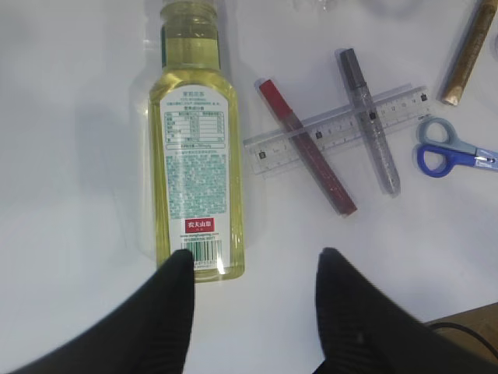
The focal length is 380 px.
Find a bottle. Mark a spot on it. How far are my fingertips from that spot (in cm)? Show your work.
Where the fingertips would meet: at (257, 275), depth ~ 12.0 cm
Bottle: at (192, 107), depth ~ 24.5 cm
Ahead = object depth - fingertip depth = 24.5 - 12.0 = 12.5 cm
Right of the fingertips ~ -3.9 cm
Down from the fingertips ~ -7.4 cm
Total distance = sqrt(ahead**2 + right**2 + down**2) = sqrt(12.5**2 + (-3.9)**2 + (-7.4)**2) = 15.0 cm
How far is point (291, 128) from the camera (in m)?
0.311
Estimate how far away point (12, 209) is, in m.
0.282
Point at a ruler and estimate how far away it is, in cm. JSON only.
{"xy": [403, 107], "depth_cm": 32.8}
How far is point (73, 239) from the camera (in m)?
0.289
